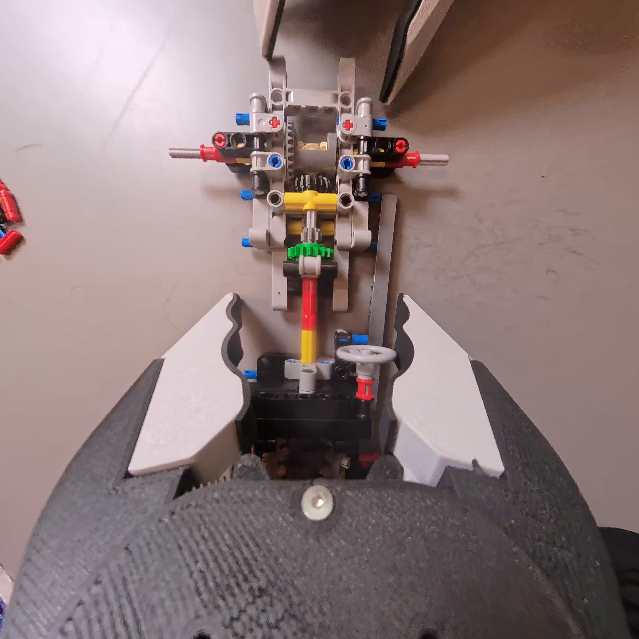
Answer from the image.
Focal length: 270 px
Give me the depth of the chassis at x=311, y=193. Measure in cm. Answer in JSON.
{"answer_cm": 12}
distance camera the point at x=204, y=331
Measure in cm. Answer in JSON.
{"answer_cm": 10}
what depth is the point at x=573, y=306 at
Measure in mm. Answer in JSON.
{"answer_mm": 154}
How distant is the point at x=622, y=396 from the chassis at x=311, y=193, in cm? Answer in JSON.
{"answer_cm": 21}
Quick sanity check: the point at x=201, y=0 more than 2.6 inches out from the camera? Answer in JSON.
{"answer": true}
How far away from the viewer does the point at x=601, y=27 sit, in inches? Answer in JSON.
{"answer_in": 6}
